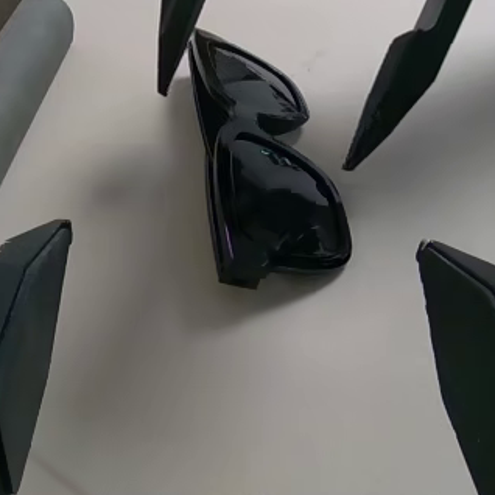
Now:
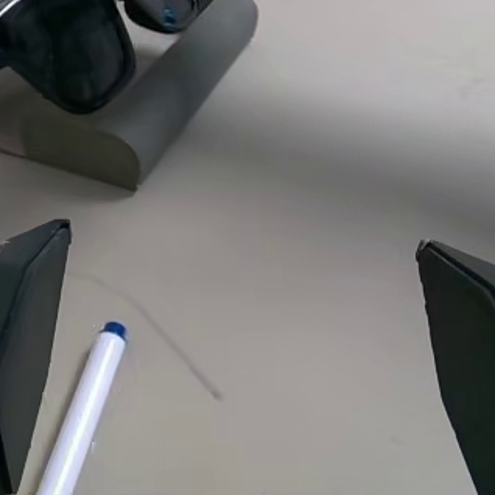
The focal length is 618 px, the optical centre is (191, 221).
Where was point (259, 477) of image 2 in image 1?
out of view
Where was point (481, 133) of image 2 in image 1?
[332, 111]
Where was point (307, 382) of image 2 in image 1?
[204, 459]
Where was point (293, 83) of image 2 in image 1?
[125, 89]
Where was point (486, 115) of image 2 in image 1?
[333, 91]
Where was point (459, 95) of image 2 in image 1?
[302, 73]
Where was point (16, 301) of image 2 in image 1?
on the gripper
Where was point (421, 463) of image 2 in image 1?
out of view
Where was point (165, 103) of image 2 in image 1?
out of view
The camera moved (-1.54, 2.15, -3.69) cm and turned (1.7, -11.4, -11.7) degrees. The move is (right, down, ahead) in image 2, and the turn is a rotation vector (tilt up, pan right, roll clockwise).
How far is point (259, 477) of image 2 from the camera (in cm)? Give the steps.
In image 1: out of view, so can't triangulate
Depth ≈ 18.2 cm
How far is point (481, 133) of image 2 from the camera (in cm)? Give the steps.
In image 1: (332, 111)
Lens distortion: small
With the camera's turn undone = (332, 111) rotated by (-1.7, 11.4, 11.7) degrees = (487, 169)
Shift in y = 169 − 133 = 36 px
Pixels from centre = 169 − 221 = -52 px
Depth = (focal length × move down − pixels from centre × move ahead) / shift = (618 × 2.15 − (-52) × (-3.69)) / 36 = (1328.7 − 191.88) / 36 = 1136.82 / 36 = 31.6 cm
